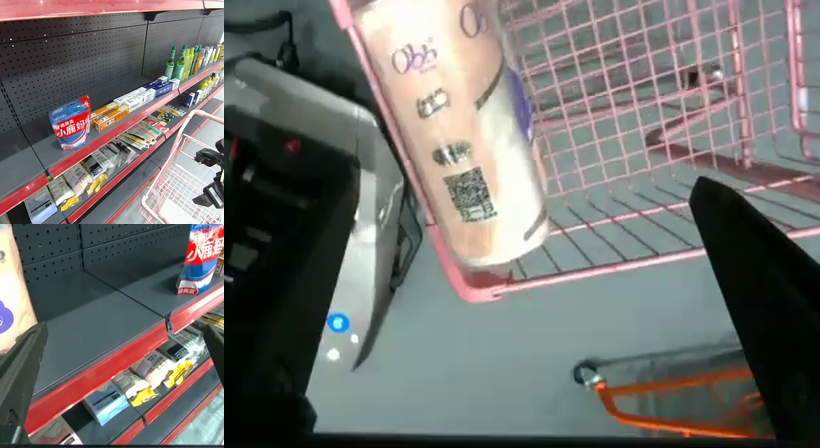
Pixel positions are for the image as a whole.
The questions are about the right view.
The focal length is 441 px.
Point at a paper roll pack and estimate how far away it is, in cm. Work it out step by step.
Pixel: (461, 126)
Edge pixels: (403, 140), (516, 104)
Apparent size = √((516 - 403)² + (140 - 104)²) = 119 px
Physical size ≈ 8.3 cm
Depth = focal length × physical size / apparent size = 441 × 8.3 / 119 = 30.8 cm
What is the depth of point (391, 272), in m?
0.94
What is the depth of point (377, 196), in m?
0.87
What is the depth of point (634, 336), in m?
1.31
